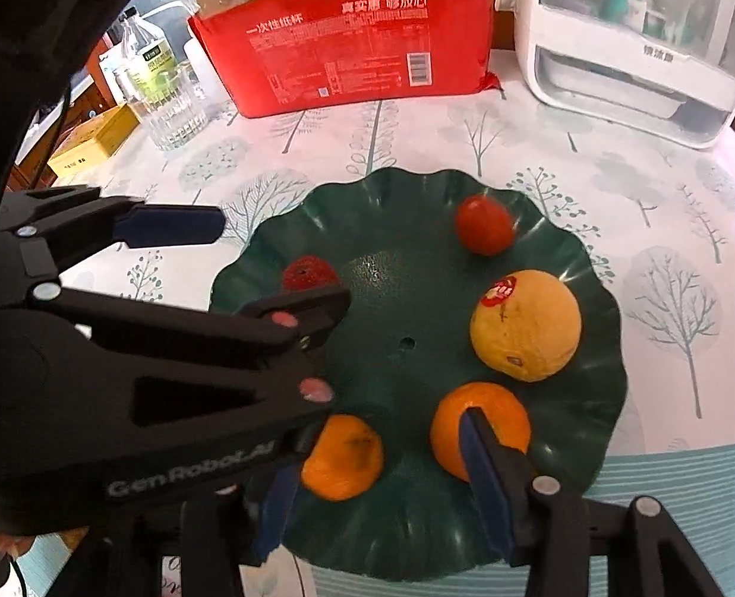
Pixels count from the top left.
Input: In this picture, how far from the camera is the surface at (272, 455)?
a) 3.6 centimetres
b) 6.8 centimetres
c) 2.0 centimetres
Output: b
Input: Need depth of the surface at (335, 223) from the camera.
a) 40.5 centimetres
b) 23.7 centimetres
c) 13.8 centimetres
d) 69.4 centimetres
Output: b
Input: How far away does the surface at (249, 427) sit from the point where this was shot?
a) 4.1 centimetres
b) 8.7 centimetres
c) 6.0 centimetres
d) 2.8 centimetres
Output: c
